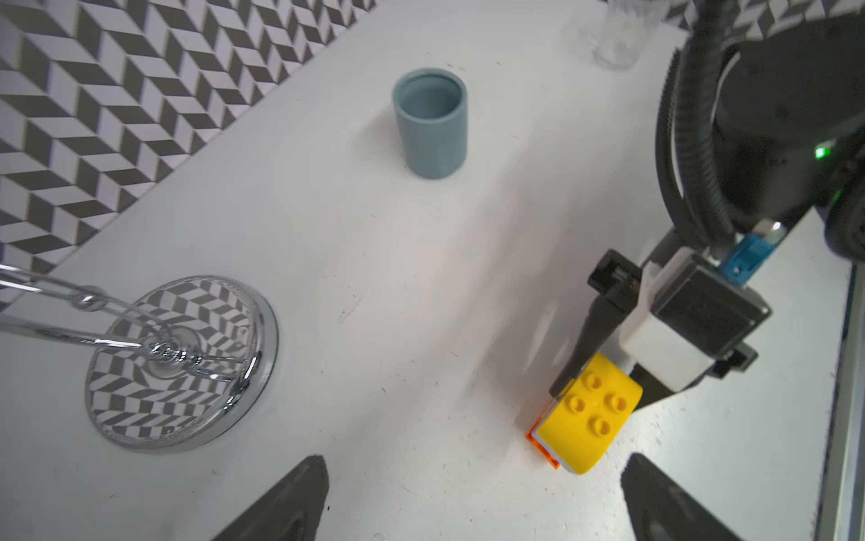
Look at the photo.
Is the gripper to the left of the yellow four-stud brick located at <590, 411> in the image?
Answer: Yep
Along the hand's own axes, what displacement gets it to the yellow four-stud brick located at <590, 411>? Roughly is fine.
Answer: Shift 8 centimetres right, 5 centimetres down and 7 centimetres forward.
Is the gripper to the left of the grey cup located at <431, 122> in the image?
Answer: Nope
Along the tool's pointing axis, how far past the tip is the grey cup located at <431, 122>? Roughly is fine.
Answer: 25 centimetres from the fingertips.
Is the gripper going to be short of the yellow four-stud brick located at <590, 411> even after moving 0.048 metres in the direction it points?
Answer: Yep
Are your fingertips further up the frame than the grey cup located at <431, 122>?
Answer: Nope.
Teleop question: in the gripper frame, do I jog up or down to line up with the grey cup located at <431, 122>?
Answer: In the gripper's frame, pointing straight at the grey cup located at <431, 122> requires the gripper to move up.
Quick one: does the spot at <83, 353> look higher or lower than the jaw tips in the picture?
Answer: The spot at <83, 353> is higher in the picture.
